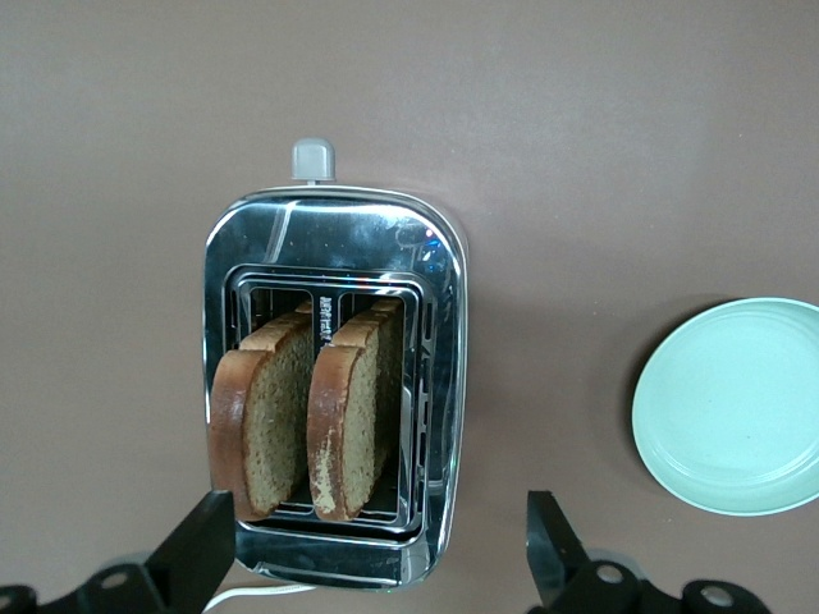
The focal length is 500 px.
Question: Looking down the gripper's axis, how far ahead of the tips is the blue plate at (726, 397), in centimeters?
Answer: The blue plate at (726, 397) is 27.0 centimeters ahead.

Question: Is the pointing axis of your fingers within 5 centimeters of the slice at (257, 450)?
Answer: No

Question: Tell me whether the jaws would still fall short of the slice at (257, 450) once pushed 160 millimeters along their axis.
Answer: No

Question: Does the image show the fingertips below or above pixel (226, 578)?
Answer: The fingertips appear above pixel (226, 578) in the image.

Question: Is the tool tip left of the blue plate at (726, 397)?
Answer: Yes

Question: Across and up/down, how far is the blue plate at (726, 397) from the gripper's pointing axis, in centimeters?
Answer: Move 28.7 centimeters right and 3.7 centimeters down.

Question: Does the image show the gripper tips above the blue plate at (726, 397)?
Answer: No.

